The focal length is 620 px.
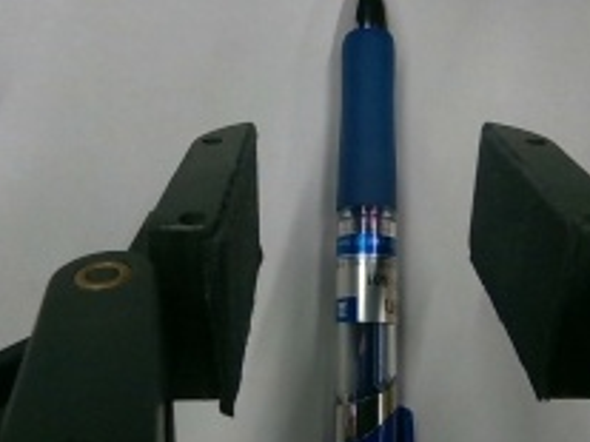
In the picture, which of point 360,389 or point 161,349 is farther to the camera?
point 360,389

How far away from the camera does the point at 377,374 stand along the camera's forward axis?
112mm

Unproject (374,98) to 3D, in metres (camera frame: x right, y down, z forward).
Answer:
(0.016, -0.024, 0.122)

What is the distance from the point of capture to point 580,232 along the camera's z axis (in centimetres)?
7.1

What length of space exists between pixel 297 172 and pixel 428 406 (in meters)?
0.053

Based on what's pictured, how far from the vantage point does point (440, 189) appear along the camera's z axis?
12.9 cm

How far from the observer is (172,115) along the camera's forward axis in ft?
0.428

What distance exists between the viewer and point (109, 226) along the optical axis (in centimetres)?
12.4

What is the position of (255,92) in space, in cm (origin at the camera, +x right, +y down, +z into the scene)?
(-0.8, -2.8, 13.2)

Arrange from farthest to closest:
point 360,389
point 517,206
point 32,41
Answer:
point 32,41 → point 360,389 → point 517,206

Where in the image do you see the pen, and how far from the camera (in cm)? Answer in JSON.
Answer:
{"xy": [366, 232], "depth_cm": 11.6}

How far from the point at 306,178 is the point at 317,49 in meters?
0.030

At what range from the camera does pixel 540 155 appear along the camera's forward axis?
0.293 ft

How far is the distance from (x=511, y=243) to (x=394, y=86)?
0.186ft

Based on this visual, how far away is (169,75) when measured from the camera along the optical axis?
0.435ft

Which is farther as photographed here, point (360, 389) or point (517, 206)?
point (360, 389)

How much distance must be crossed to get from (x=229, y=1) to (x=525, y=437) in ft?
0.362

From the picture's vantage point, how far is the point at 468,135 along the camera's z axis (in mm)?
132
